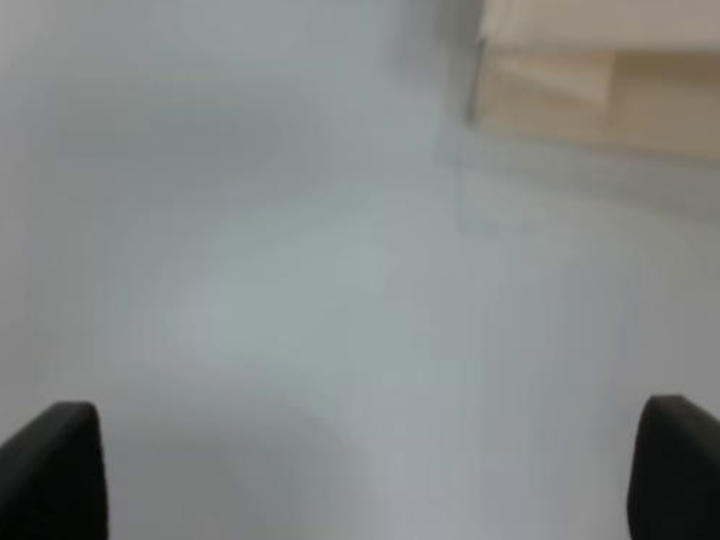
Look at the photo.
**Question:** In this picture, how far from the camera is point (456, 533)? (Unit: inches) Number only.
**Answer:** 12

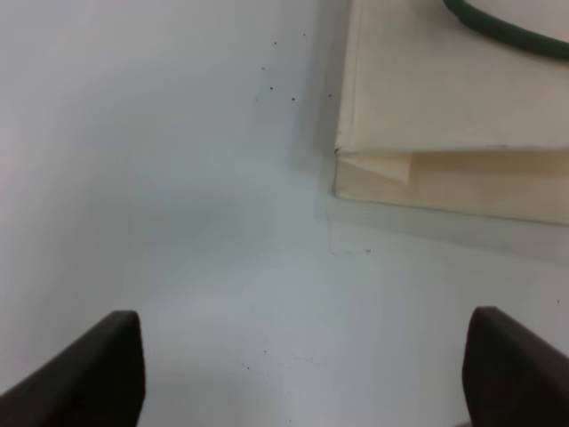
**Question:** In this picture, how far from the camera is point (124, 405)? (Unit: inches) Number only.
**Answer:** 4

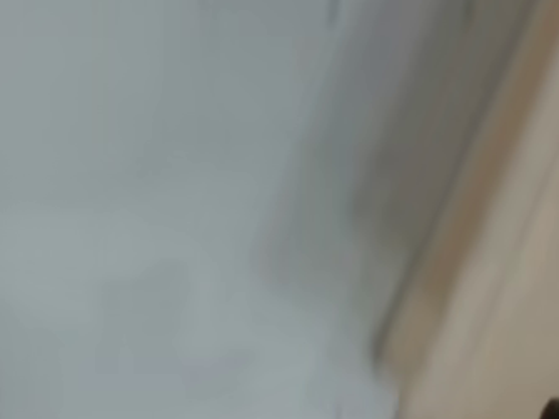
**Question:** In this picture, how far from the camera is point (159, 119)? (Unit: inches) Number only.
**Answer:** 10

